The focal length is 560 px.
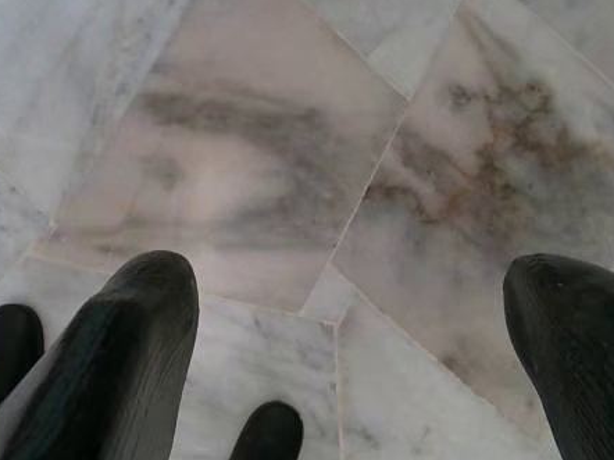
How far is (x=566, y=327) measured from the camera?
0.266 ft

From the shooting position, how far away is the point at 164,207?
68.0cm

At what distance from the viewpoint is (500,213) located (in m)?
0.71

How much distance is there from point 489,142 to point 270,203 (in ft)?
0.95

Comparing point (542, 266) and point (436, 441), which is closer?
point (542, 266)

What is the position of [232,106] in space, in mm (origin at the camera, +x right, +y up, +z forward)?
(-95, 155, 704)

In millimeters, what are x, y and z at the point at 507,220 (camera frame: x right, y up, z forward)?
(249, 11, 715)

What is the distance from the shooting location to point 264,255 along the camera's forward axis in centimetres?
68.3

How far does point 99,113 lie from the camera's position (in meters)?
0.69

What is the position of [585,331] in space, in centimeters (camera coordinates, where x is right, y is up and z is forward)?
(3.7, -1.4, 7.7)

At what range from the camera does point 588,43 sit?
76.0cm

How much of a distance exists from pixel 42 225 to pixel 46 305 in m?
0.10

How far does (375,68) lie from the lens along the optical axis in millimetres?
727

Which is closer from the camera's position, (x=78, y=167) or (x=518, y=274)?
(x=518, y=274)

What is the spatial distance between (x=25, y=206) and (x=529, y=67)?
2.185ft

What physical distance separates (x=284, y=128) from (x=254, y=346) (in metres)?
0.27

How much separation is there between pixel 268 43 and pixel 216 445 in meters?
0.50

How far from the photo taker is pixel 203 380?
0.66 meters

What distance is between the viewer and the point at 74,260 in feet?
2.17

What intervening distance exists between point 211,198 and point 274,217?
81 millimetres

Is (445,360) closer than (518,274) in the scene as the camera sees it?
No
